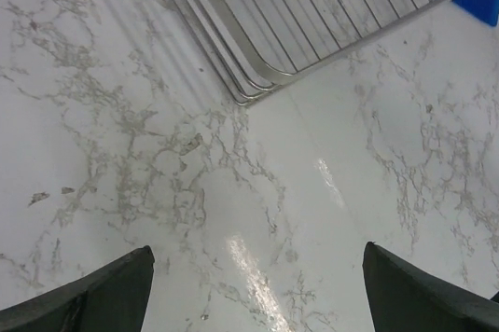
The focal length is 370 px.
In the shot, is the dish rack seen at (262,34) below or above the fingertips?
above
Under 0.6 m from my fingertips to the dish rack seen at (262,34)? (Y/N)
Y
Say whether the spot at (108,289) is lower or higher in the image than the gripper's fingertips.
lower
